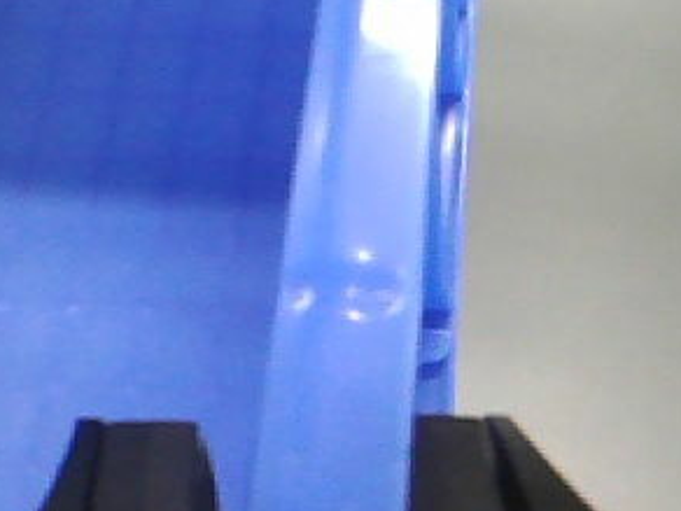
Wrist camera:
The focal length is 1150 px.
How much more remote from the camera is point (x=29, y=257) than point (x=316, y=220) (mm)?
182
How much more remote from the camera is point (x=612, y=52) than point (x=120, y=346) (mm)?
1160
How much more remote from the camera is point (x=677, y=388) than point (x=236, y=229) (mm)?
968
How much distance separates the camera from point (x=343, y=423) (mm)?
116
